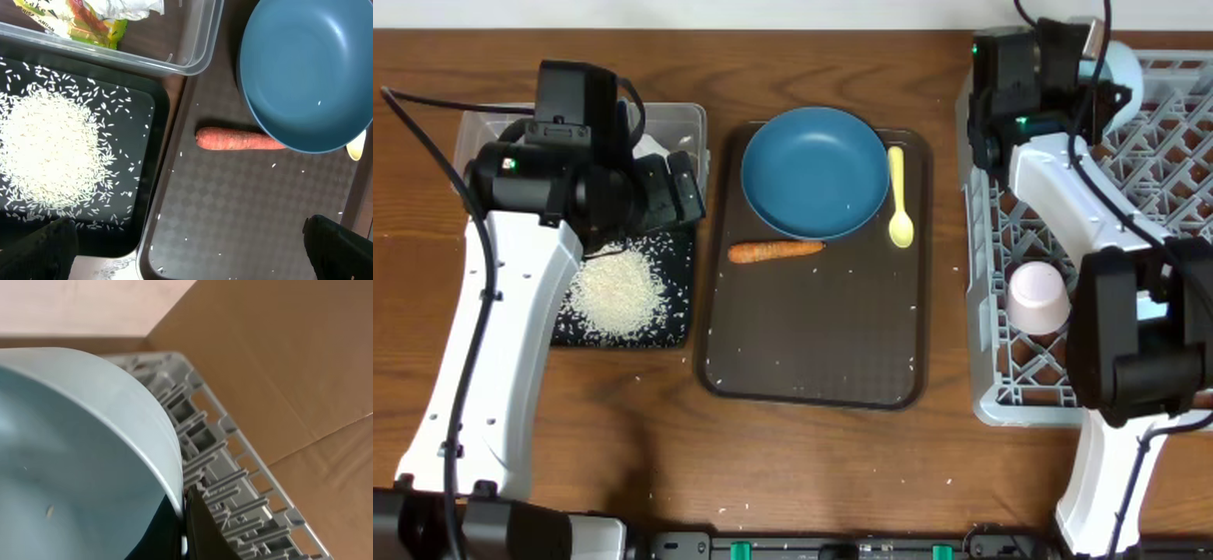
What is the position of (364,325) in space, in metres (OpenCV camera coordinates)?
(0.298, -0.158, 0.429)

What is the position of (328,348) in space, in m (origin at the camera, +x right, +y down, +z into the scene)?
(0.254, -0.127, 0.459)

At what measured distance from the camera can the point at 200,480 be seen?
0.422 metres

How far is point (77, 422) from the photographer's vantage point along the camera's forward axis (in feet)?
0.388

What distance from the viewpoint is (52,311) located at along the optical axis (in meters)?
0.325

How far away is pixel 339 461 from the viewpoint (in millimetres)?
505

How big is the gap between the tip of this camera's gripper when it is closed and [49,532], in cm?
8.3

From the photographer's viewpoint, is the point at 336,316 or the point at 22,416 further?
the point at 336,316

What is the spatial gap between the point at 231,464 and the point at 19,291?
381 mm

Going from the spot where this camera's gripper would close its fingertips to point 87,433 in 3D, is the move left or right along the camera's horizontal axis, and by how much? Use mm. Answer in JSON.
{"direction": "left", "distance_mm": 45}

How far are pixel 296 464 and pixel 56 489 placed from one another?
19.95 inches

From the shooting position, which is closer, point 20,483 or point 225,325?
point 20,483

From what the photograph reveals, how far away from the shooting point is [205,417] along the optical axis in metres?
0.444

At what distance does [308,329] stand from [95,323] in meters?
0.376

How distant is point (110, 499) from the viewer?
0.451 ft

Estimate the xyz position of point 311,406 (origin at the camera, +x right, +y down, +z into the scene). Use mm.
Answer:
(241, -26, 497)

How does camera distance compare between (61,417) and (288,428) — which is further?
(288,428)

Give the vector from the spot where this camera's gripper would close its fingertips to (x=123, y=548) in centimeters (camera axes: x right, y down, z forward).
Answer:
(-2.8, 3.1, 3.2)

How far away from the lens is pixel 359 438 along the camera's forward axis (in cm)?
47.9

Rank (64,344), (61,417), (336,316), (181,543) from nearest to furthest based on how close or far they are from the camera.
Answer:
(181,543), (61,417), (64,344), (336,316)

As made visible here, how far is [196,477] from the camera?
411mm

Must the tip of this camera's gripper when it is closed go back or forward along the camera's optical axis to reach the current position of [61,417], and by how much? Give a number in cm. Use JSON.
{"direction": "forward", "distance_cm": 2.3}

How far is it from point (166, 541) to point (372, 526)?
61.9 centimetres

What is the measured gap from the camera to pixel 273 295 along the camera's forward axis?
471 mm

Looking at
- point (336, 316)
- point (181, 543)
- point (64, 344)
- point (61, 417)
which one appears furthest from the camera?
point (336, 316)

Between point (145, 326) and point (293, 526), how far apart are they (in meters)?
0.489
